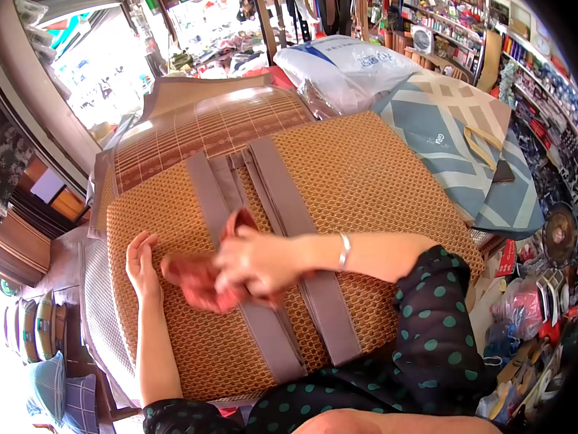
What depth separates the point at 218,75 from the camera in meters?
1.239

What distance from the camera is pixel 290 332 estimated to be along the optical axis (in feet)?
1.042

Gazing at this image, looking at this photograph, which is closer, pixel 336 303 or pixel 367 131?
pixel 336 303

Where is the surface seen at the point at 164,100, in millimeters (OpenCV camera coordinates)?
(-466, -457, 676)

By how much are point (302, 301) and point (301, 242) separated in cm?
9.8

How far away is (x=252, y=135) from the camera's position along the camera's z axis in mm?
546

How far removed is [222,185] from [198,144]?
0.182 metres

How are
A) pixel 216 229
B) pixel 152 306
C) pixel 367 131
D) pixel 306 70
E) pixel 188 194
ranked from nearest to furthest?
pixel 152 306 → pixel 216 229 → pixel 188 194 → pixel 367 131 → pixel 306 70

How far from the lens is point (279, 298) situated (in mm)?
335

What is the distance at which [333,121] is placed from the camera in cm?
51.6

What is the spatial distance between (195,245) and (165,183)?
0.578ft

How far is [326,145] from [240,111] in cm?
27.0

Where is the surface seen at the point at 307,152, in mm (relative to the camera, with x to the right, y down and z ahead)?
(43, -142, 474)

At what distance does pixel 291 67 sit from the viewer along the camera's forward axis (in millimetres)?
649

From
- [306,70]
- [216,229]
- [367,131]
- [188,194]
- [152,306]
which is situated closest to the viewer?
[152,306]

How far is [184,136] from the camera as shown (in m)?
0.528

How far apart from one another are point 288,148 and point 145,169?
380 mm

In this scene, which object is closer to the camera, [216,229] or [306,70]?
[216,229]

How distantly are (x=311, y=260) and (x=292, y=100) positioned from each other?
1.632 ft

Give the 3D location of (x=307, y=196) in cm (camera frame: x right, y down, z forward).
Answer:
(3.5, -3.9, 41.7)

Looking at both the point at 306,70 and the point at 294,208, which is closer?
the point at 294,208

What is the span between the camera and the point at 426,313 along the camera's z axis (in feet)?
0.693

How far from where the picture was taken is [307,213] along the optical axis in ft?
1.302
